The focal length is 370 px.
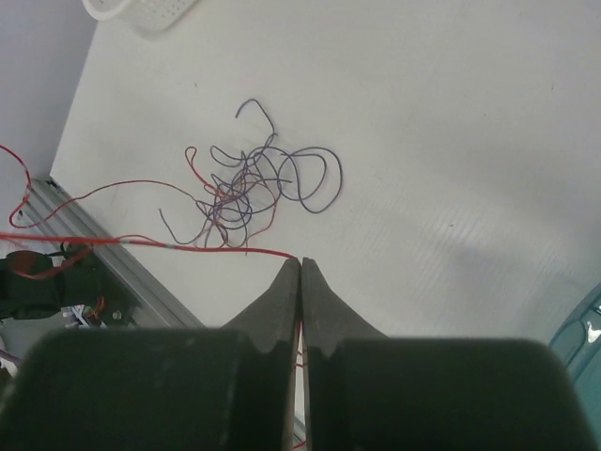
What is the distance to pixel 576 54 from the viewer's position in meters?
0.291

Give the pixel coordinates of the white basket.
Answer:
(141,10)

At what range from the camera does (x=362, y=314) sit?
0.371 m

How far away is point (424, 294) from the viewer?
1.121 feet

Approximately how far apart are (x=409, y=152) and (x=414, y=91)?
0.197 feet

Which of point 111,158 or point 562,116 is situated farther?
point 111,158

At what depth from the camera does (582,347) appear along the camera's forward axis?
215mm

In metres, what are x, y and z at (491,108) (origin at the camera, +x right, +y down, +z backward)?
(0.167, -0.107, -0.320)

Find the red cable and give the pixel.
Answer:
[235,250]

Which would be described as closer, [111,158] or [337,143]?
[337,143]

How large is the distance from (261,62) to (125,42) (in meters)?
0.295

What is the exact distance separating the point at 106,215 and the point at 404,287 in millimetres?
495

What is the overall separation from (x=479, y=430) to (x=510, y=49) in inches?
14.71

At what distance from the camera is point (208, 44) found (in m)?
0.494

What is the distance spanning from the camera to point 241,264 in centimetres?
45.0

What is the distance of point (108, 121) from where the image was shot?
23.96 inches

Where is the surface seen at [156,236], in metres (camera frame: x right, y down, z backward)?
(-0.212, 0.008, -0.533)

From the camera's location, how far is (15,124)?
0.663 meters

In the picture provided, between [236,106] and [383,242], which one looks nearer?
[383,242]
